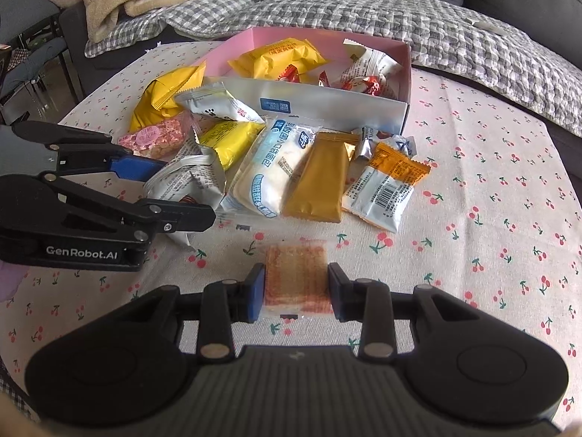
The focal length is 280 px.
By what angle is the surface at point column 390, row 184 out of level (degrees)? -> 3°
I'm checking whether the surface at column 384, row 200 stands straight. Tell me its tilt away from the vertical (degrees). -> 59°
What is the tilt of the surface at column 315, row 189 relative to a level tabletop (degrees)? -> 1°
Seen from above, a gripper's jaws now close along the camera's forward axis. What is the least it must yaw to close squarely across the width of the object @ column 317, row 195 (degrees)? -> 72°
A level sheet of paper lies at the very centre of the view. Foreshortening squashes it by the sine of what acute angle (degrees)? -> 54°
